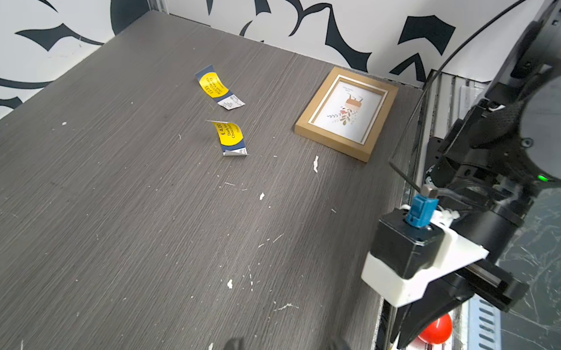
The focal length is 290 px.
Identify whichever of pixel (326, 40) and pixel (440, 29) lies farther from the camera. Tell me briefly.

Probably pixel (326, 40).

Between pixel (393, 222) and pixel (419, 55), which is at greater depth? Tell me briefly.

That's pixel (419, 55).

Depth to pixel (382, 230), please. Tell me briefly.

It's 7.1 inches away.

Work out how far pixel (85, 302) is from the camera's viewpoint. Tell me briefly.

I'd say 14.1 inches.

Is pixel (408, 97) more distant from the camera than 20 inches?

yes

